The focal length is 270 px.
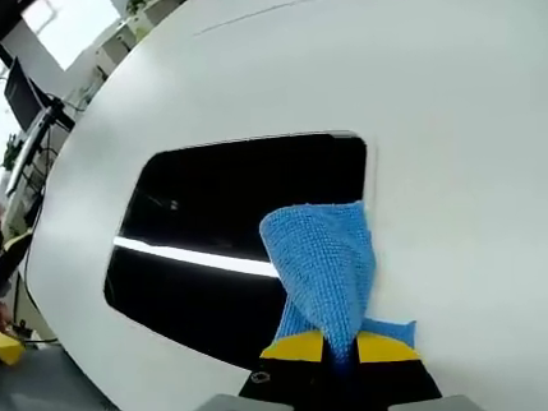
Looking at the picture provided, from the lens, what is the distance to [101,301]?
21.1 cm

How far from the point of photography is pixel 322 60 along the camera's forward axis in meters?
0.23

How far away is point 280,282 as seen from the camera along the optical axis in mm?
144

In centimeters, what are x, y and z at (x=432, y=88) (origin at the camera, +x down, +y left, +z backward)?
(-9.2, -11.6, -16.5)

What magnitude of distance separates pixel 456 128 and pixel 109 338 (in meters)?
0.33

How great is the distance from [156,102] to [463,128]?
0.35 m

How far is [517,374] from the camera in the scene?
71 millimetres

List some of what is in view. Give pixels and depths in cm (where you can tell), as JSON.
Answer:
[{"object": "blue cleaning cloth", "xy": [327, 266], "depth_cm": 10.0}, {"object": "mirror", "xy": [221, 227]}]

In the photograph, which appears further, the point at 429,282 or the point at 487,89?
the point at 487,89

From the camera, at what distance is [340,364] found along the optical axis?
0.281 ft

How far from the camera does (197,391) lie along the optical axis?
14.0cm

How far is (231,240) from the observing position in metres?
0.17

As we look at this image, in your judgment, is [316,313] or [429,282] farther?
[429,282]

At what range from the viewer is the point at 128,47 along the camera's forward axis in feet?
12.43

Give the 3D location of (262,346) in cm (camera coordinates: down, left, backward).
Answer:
(7.6, 0.9, -13.2)

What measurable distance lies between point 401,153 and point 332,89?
86 millimetres

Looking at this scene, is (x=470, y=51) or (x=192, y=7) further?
(x=192, y=7)

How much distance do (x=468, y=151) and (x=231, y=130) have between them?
18.4cm
